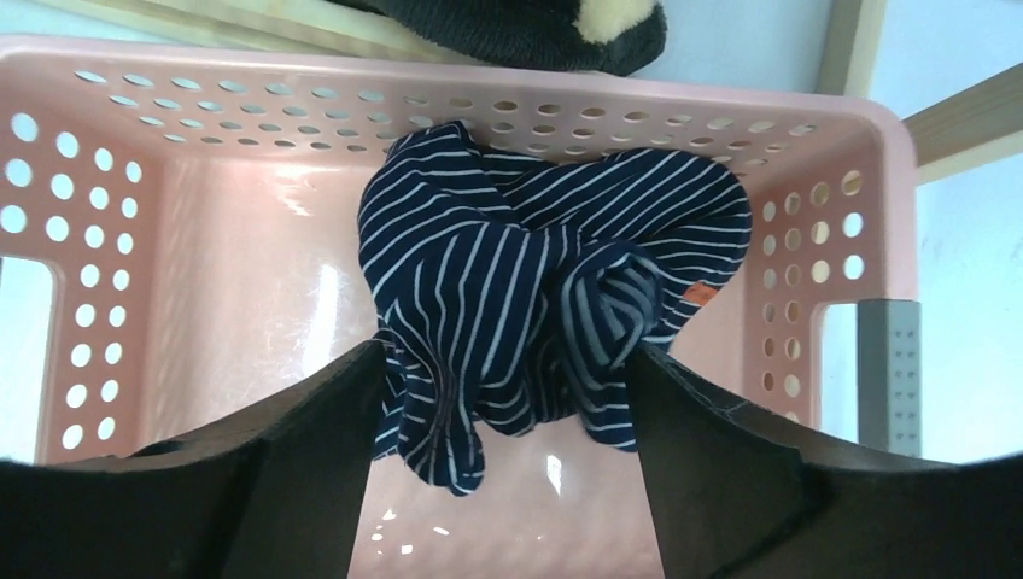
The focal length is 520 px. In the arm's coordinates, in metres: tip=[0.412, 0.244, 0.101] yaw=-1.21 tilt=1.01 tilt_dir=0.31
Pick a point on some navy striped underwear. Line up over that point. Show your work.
Navy striped underwear: pixel (542, 264)
Going straight down, the gripper lands at: (502, 349)
Offset right in the image ≈ 0.013 m
Offset up in the image ≈ 0.025 m
Image right, in the arm's axes = (cos(yaw), sin(yaw)) = (cos(-1.21), sin(-1.21)) = (0.353, -0.936)
Image up, in the arm's axes = (-sin(yaw), cos(yaw)) = (0.936, 0.353)
Move = offset right * image right + offset up * image up = 0.013 * (0.353, -0.936) + 0.025 * (0.936, 0.353) = (0.028, -0.003) m
Target = tip + move = (0.412, 0.244) + (0.028, -0.003) = (0.440, 0.241) m
Length of the move = sqrt(0.028^2 + (-0.003)^2) = 0.028 m
Lined up to begin with (within 0.02 m)? 0.028 >= 0.02, so no
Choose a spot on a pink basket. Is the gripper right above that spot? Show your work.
Pink basket: pixel (228, 141)
Going straight down, the gripper lands at: (502, 349)
Offset right in the image ≈ -0.109 m
Offset up in the image ≈ 0.086 m
Image right, in the arm's axes = (cos(yaw), sin(yaw)) = (cos(-1.21), sin(-1.21)) = (0.353, -0.936)
Image up, in the arm's axes = (-sin(yaw), cos(yaw)) = (0.936, 0.353)
Move = offset right * image right + offset up * image up = -0.109 * (0.353, -0.936) + 0.086 * (0.936, 0.353) = (0.042, 0.132) m
Target = tip + move = (0.412, 0.244) + (0.042, 0.132) = (0.454, 0.376) m
Length of the move = sqrt(0.042^2 + 0.132^2) = 0.139 m
Lined up (within 0.02 m)? 0.139 >= 0.02, so no
